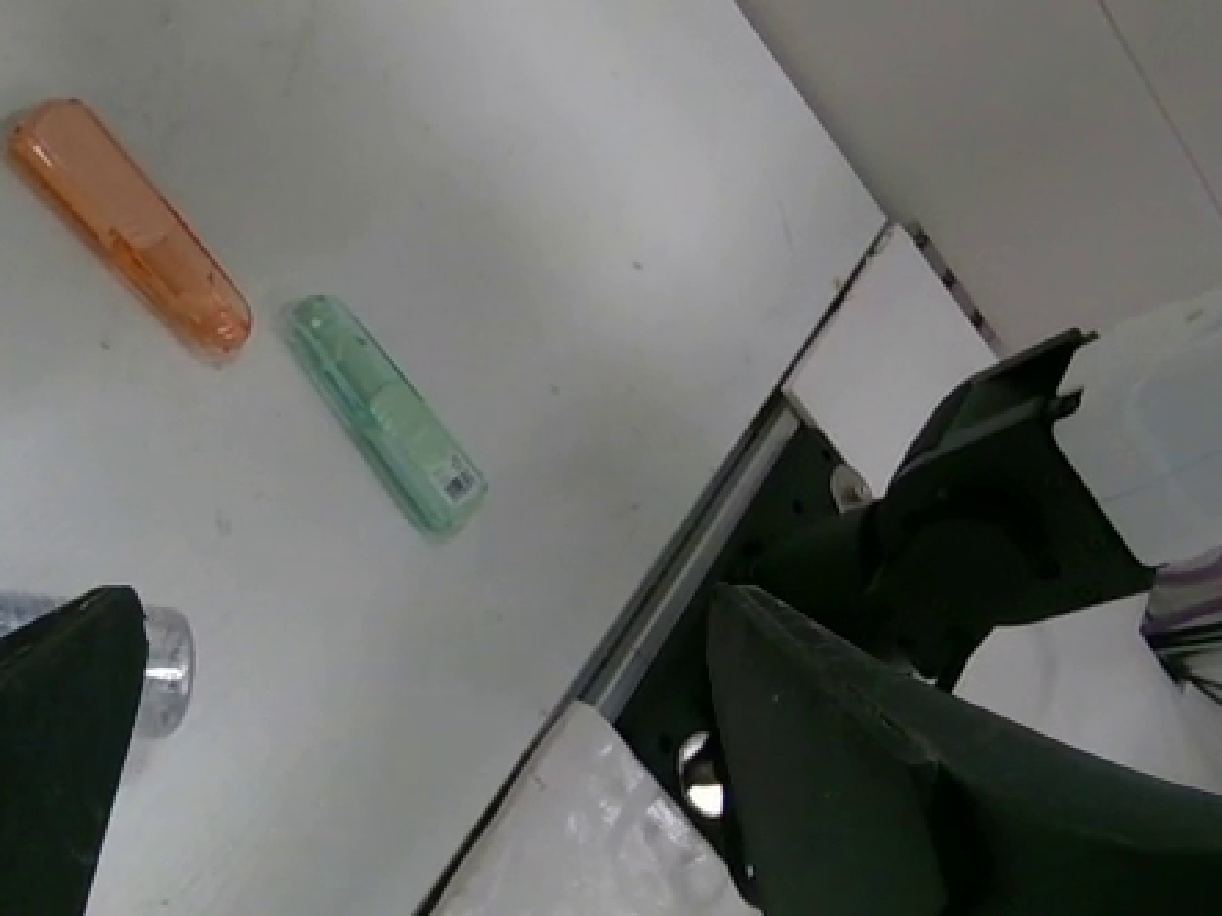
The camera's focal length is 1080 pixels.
Prompt: Does the orange cap at 128,227 fit in 4 cm of space side to side? (yes/no)
Response: yes

Prompt: The length of the green cap at 390,409 is what? Answer in cm.
Response: about 8.9 cm

Prompt: real length of the orange cap at 128,227? Answer in cm.
Response: about 8.6 cm

Prompt: open gripper how much for the green cap at 390,409? Answer in cm.
Response: about 2.7 cm

